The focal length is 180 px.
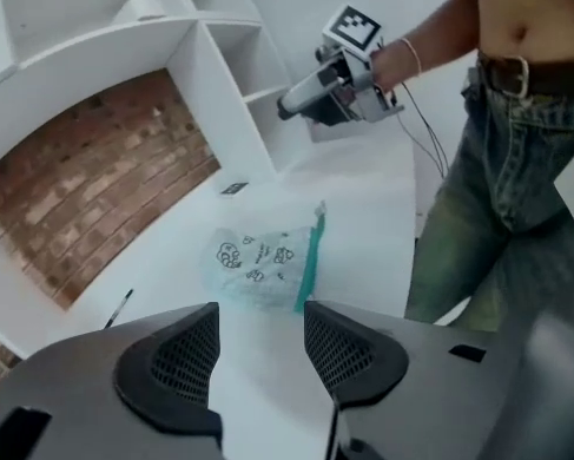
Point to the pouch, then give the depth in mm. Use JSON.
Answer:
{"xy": [265, 263], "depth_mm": 250}

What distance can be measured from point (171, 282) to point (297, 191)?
36.6cm

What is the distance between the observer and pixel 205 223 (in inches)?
19.40

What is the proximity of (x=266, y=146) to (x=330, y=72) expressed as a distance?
2.127 ft

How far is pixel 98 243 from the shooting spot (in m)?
0.367

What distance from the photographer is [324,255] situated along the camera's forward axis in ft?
0.868

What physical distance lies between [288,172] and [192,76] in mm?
424

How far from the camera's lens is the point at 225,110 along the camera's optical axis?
1.392 feet

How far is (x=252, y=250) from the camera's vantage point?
10.49 inches

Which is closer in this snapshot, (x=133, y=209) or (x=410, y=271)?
(x=410, y=271)

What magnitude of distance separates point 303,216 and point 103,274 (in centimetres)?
55.0

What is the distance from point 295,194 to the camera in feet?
1.417

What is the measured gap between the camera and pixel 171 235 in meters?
0.486

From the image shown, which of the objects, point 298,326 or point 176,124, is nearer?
point 298,326

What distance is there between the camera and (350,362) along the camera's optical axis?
0.063 m

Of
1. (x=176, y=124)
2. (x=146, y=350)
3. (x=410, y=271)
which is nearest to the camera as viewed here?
(x=146, y=350)

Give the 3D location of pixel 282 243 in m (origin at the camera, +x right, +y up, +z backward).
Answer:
(-0.007, -0.020, -0.266)

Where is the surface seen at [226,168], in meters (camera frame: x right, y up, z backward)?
(-0.220, 0.230, -0.610)
